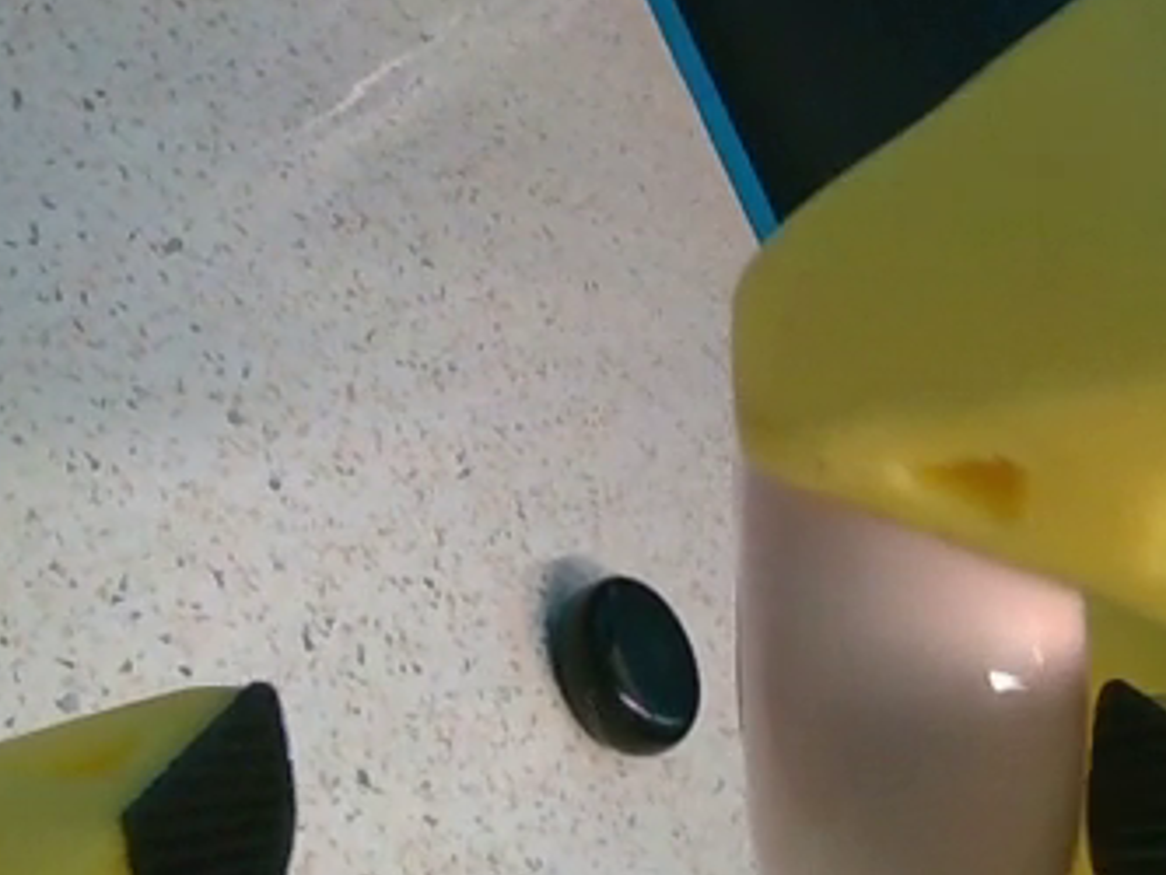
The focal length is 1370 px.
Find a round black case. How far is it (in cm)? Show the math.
Position in the image: (628, 659)
Edge pixels: (586, 588), (667, 750)
Span in pixels = √((667 - 586)² + (750 - 588)²) = 181 px
True span ≈ 4.8 cm
Depth = focal length × true span / span in pixels = 1370 × 4.8 / 181 = 36.3 cm
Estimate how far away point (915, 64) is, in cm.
72.8
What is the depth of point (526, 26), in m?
0.57
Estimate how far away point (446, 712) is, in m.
0.32
